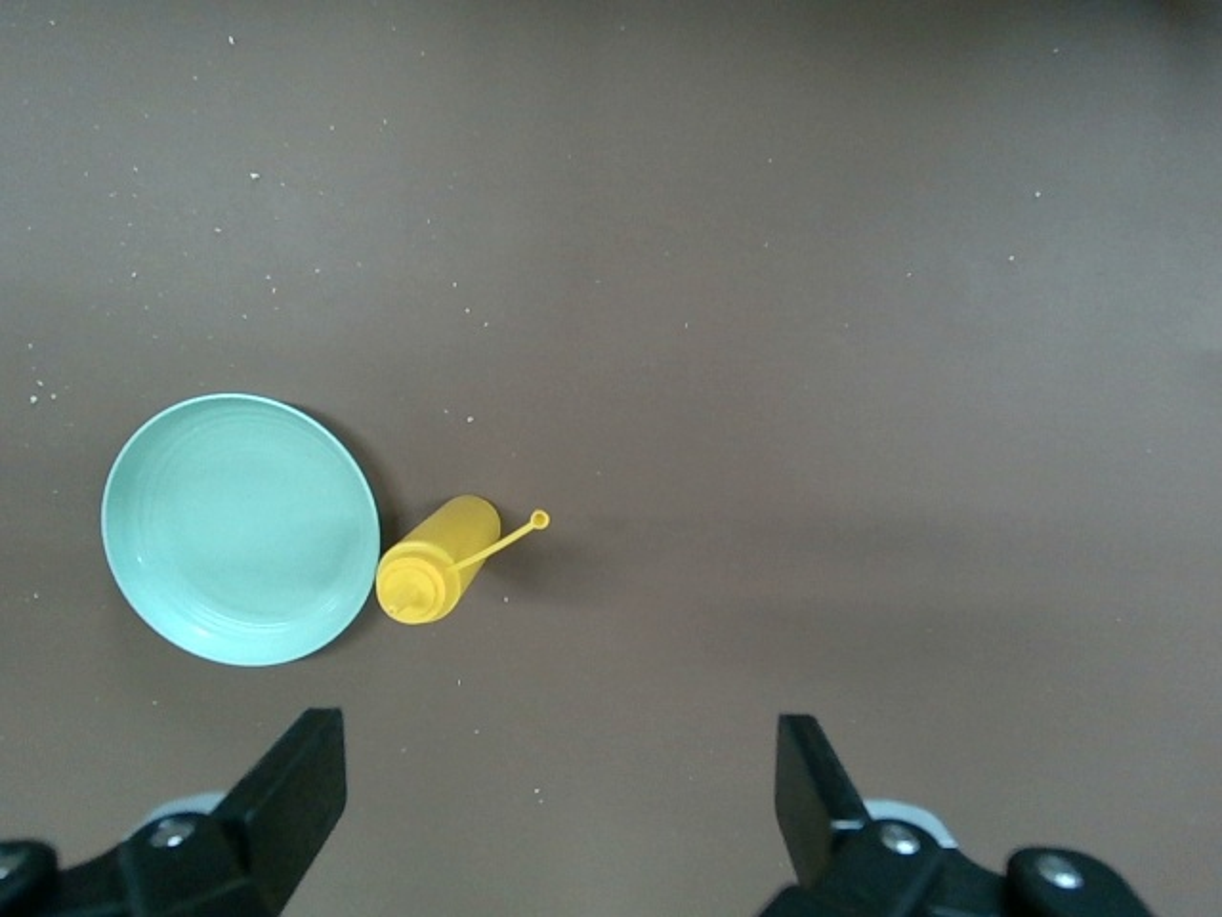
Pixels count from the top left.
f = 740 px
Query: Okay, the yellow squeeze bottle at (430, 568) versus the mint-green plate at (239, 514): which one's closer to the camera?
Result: the yellow squeeze bottle
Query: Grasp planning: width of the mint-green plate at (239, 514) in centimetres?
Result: 19.8 cm
